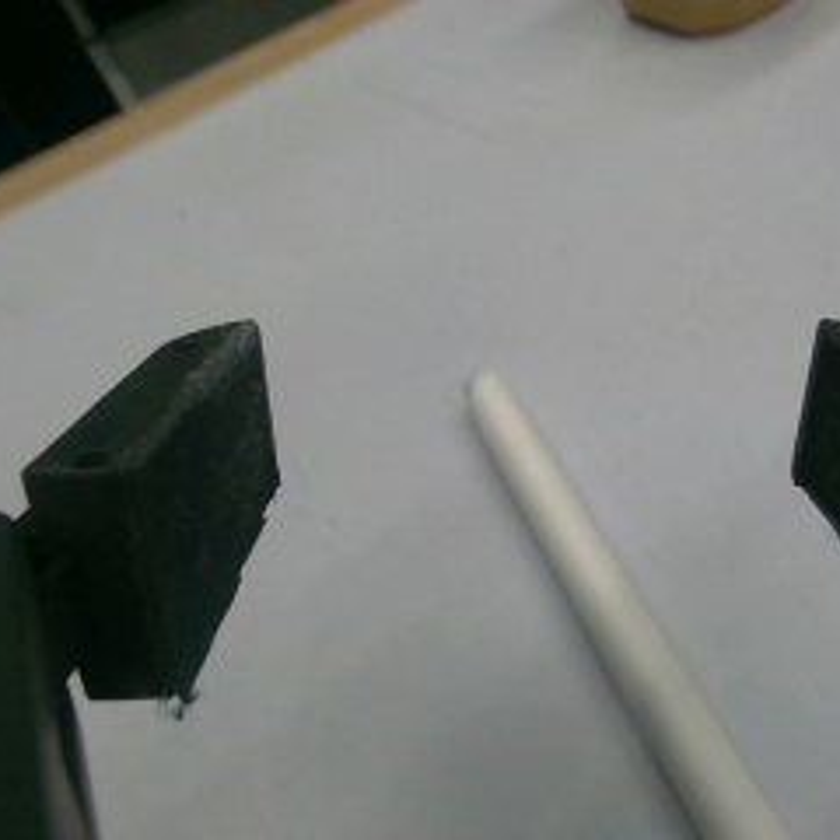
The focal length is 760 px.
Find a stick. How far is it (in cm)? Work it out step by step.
Position in the image: (614, 614)
Edges: (586, 635), (640, 602)
Size in the image = √((640 − 586)² + (635 − 602)²) = 63 px
Actual size ≈ 1.3 cm
Distance = focal length × actual size ÷ size in the image = 760 × 1.3 ÷ 63 = 15.7 cm
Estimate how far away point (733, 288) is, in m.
0.216
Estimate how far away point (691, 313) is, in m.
0.213
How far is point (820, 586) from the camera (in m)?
0.156
